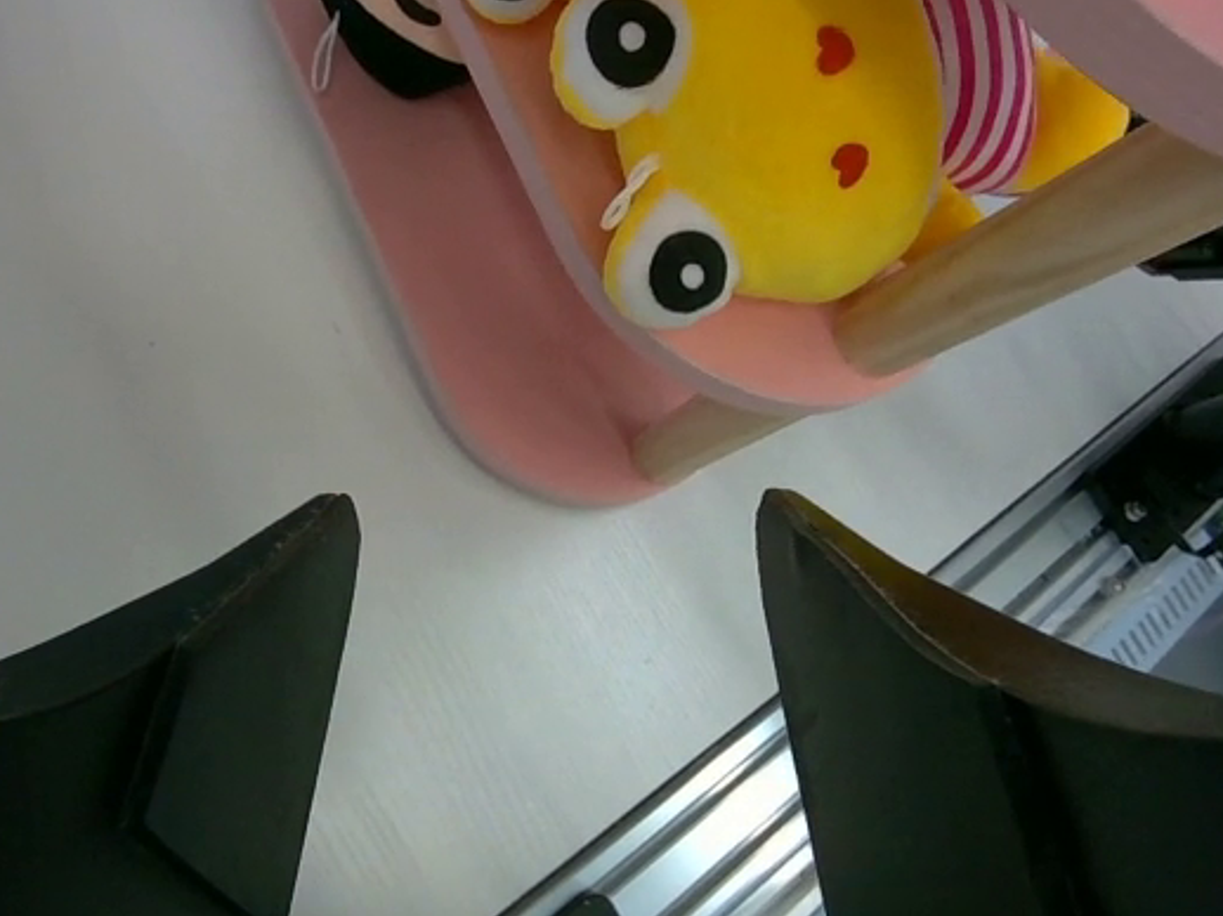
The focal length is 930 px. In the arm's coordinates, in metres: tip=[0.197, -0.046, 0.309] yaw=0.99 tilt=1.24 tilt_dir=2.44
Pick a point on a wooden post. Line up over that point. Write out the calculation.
Wooden post: at (1153, 190)
Spot straight below the gripper: (351, 654)
Gap right in the image ≈ 0.144 m
Gap up in the image ≈ 0.085 m
Image right, in the arm's axes = (cos(yaw), sin(yaw)) = (cos(0.99), sin(0.99)) = (0.549, 0.836)
Image up, in the arm's axes = (-sin(yaw), cos(yaw)) = (-0.836, 0.549)
Move = gap right × image right + gap up × image up = 0.144 × (0.549, 0.836) + 0.085 × (-0.836, 0.549) = (0.008, 0.167) m
Target = tip + move = (0.197, -0.046) + (0.008, 0.167) = (0.205, 0.121) m
Distance to move = √(0.008² + 0.167²) = 0.167 m
Lined up already (within 0.02 m)? 0.167 ≥ 0.02, so no
